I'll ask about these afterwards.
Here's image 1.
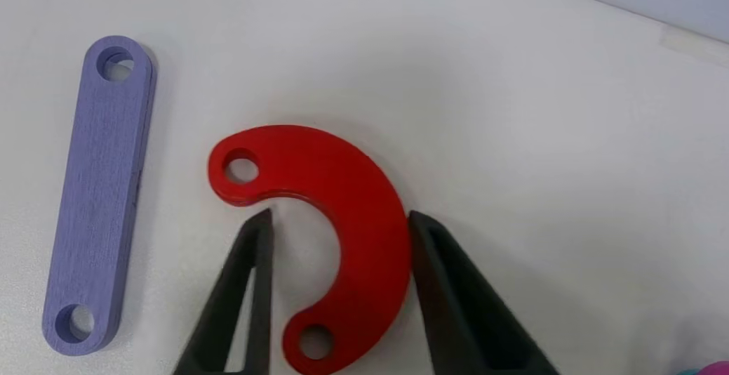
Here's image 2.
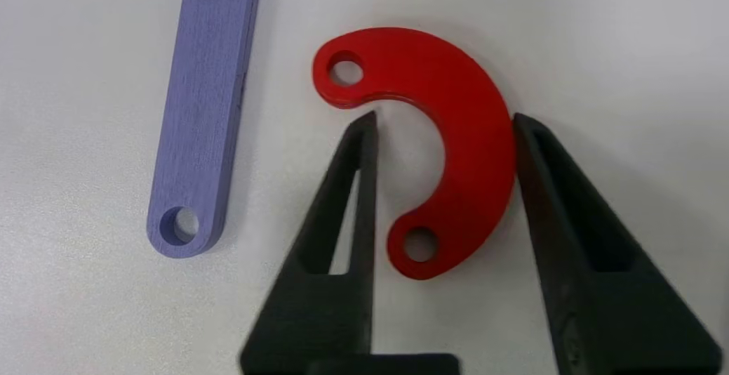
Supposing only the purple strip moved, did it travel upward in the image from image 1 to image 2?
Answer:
Yes
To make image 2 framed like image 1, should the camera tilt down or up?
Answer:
Up
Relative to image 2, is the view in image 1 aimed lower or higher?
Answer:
Higher
